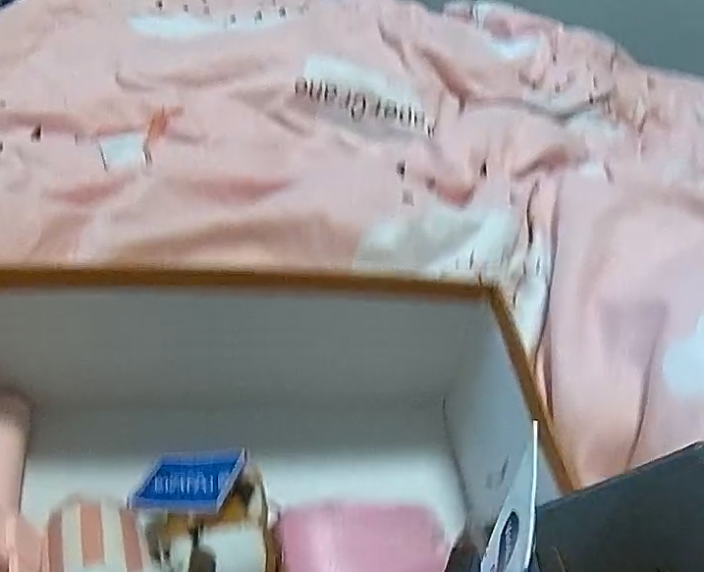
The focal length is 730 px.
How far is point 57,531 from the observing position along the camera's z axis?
30.6cm

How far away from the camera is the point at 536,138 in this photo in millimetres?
807

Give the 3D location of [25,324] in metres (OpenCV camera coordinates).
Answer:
(-0.180, 0.015, 0.373)

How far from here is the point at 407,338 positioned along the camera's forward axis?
0.428 m

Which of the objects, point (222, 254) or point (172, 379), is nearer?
point (172, 379)

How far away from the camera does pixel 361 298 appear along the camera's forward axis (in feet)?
1.320

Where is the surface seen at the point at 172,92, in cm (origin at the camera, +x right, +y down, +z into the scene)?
(-19.0, -20.0, 72.8)

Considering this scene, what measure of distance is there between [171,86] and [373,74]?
232 millimetres

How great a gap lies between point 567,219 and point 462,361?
222mm

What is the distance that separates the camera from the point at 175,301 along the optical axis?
0.383 metres

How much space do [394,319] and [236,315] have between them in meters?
0.089

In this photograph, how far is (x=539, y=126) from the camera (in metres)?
0.841

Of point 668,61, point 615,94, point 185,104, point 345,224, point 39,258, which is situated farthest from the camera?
point 668,61

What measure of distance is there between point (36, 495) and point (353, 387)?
0.204 metres

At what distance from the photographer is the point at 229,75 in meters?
0.780

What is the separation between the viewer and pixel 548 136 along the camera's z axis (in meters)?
0.821

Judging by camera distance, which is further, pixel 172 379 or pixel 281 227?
pixel 281 227
